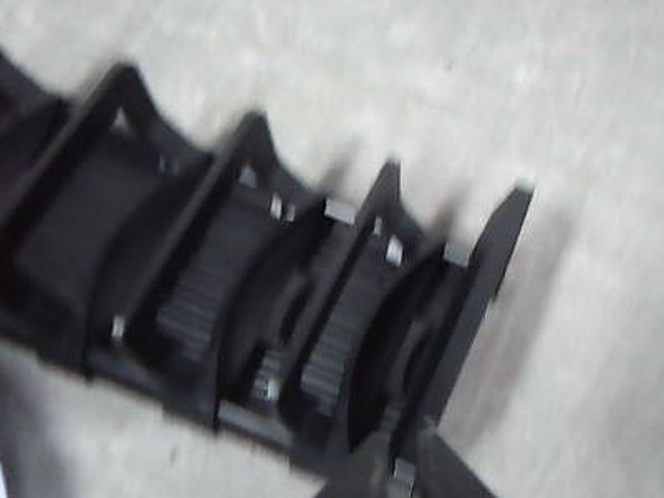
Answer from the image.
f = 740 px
I need the actual distance from pixel <375, 172> to pixel <148, 10>, not the on-screen one. 0.158 m
How much is the distance from pixel <191, 475> to pixel <630, 439>? 0.181 m
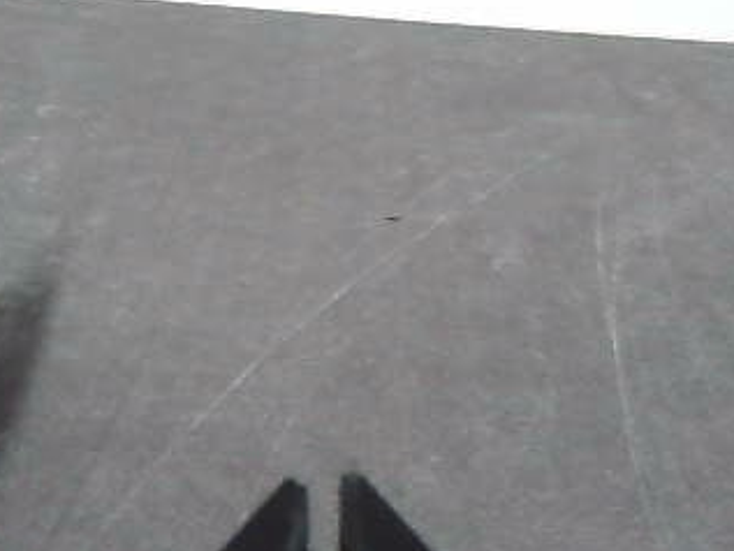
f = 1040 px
I need the actual distance from pixel <598, 424> to pixel <464, 137>, not the on-screen one. 0.235 m
How much is the distance from pixel <617, 211> to pixel <600, 505>? 0.206 m
